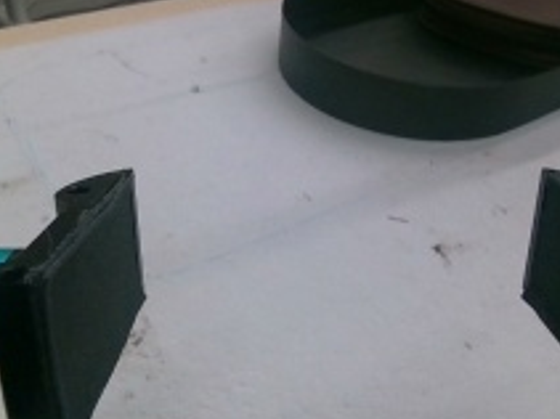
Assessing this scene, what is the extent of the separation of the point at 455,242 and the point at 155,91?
0.565 feet

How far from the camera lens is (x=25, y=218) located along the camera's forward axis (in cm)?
22.5

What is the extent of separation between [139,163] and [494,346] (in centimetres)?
16.3

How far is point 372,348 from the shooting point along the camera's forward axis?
0.19 m

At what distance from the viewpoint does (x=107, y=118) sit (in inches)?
11.10

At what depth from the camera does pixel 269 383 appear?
0.578 feet

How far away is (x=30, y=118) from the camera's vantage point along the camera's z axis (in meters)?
0.28

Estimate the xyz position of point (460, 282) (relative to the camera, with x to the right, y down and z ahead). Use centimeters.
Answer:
(6.6, 2.7, 21.1)

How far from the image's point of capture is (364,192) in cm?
24.7

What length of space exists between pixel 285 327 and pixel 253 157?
3.76 inches

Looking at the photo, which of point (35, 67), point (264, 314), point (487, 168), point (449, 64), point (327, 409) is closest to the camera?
point (327, 409)

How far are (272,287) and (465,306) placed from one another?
0.07 m

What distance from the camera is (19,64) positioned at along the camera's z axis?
1.047 ft

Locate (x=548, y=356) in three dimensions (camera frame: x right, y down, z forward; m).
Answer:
(0.087, 0.048, 0.187)

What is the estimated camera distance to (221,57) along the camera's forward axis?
1.103ft

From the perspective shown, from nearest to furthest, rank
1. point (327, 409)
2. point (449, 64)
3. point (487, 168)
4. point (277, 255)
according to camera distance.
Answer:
point (327, 409)
point (277, 255)
point (487, 168)
point (449, 64)

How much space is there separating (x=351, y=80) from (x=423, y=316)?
12.4 cm

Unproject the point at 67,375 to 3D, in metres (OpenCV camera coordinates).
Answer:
(-0.028, 0.022, 0.078)

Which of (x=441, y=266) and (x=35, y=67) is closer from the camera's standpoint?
(x=441, y=266)

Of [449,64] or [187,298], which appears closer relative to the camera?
[187,298]

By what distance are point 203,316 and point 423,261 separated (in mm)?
85

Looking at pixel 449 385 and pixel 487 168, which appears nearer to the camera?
pixel 449 385

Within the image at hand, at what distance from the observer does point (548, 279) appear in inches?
4.21
